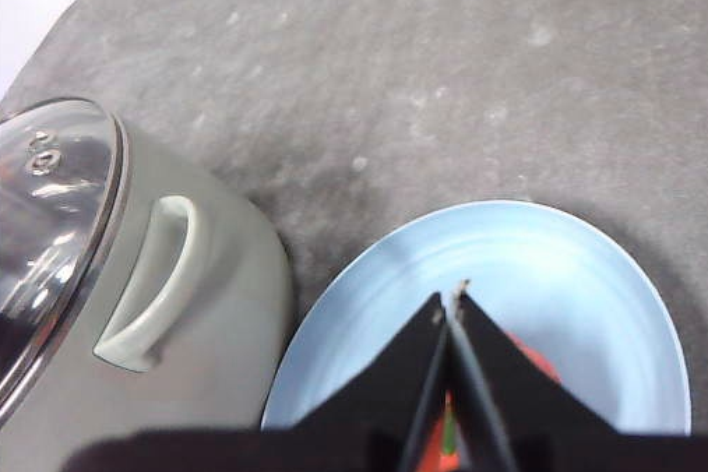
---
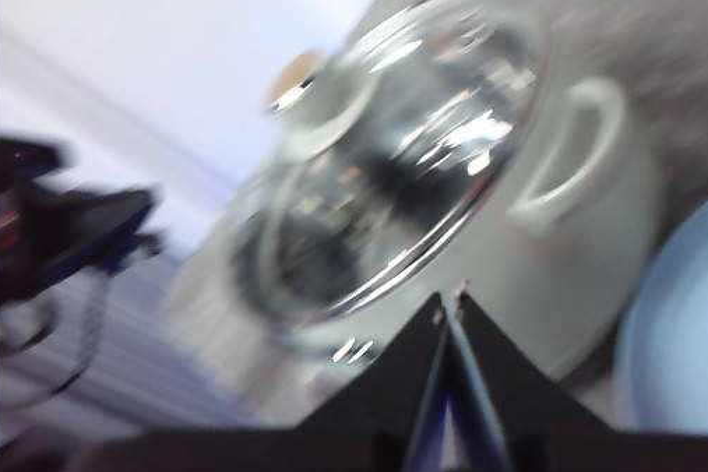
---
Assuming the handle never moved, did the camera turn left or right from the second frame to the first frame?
right

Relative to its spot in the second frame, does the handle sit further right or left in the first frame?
left

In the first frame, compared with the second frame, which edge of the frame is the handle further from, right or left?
right

